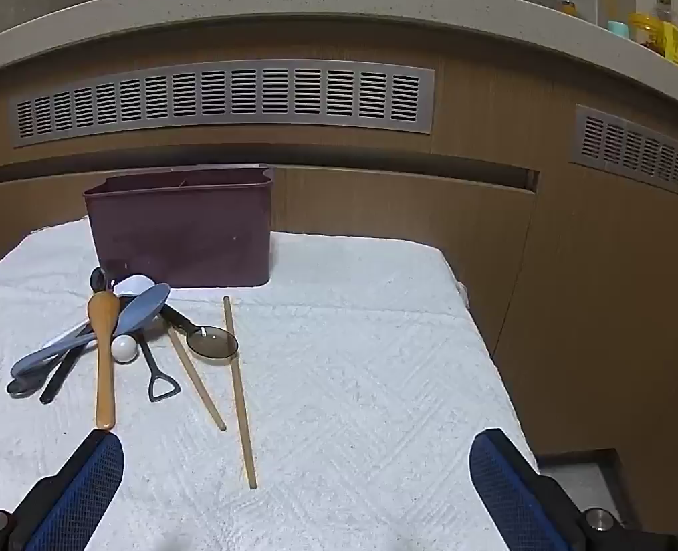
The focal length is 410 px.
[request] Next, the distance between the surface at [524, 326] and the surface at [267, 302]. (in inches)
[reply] Approximately 15.9 in
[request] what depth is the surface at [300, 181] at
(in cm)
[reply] Approximately 50.2 cm
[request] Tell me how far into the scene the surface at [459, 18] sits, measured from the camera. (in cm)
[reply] Approximately 38.9 cm
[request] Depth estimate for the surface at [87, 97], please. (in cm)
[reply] Approximately 44.7 cm
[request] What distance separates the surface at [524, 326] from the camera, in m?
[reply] Approximately 0.580 m
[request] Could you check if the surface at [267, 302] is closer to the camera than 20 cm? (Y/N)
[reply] N
